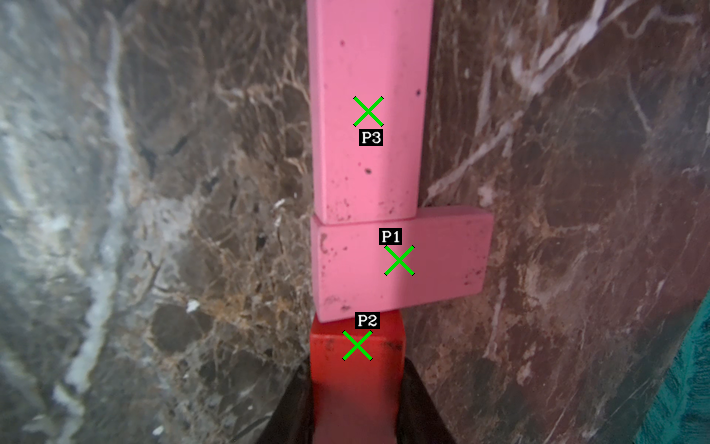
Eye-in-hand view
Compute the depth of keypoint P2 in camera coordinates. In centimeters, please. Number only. 7.5
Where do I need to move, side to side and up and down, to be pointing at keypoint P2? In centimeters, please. 0.1 to the right, 2.4 up
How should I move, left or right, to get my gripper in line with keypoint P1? right
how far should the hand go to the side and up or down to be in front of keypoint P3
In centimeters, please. 0.4 to the right, 8.4 up
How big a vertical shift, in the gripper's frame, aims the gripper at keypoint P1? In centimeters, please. 4.4 up
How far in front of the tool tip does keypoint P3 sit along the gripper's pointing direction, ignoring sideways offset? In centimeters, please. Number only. 0.7
